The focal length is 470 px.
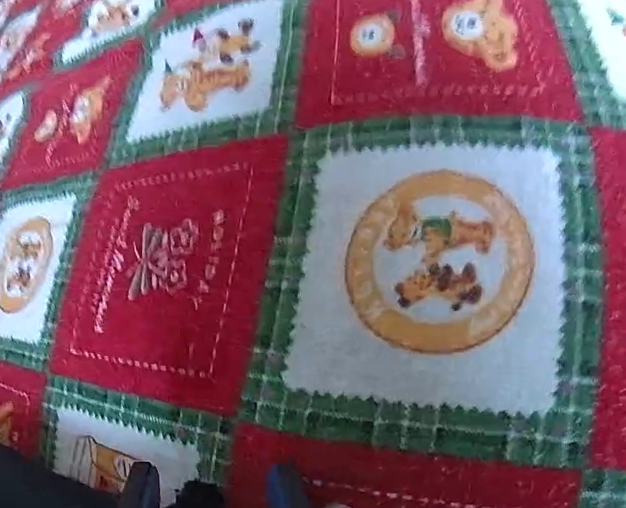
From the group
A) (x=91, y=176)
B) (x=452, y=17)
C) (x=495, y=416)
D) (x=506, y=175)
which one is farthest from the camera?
(x=91, y=176)

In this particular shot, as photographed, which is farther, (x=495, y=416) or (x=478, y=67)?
(x=478, y=67)

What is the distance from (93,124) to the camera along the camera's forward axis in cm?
21.6

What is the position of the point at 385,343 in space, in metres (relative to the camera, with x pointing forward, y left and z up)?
(0.119, -0.019, -0.022)

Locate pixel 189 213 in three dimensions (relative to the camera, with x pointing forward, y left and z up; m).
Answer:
(0.162, 0.043, 0.015)

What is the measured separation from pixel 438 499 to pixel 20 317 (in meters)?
0.193

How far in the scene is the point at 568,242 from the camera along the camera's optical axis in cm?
11.2

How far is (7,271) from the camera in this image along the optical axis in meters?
0.207

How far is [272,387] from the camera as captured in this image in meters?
0.126

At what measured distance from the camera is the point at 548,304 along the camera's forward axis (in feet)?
0.356

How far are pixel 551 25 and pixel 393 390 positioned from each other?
0.138 meters

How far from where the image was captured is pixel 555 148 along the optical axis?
12.3 cm

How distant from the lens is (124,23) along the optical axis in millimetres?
251

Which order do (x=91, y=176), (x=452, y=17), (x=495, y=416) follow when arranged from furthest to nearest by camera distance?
1. (x=91, y=176)
2. (x=452, y=17)
3. (x=495, y=416)

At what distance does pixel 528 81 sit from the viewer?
13.4 centimetres

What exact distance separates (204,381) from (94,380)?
5.2 centimetres

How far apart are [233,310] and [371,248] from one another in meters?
0.045

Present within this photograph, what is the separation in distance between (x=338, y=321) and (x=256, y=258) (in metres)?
0.034

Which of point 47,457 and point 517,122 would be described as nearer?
point 517,122

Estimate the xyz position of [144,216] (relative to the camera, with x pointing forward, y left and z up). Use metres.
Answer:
(0.172, 0.063, 0.016)

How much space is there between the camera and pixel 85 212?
0.624ft

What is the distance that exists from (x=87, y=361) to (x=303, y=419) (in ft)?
0.300

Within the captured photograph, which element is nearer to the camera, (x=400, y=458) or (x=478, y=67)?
(x=400, y=458)
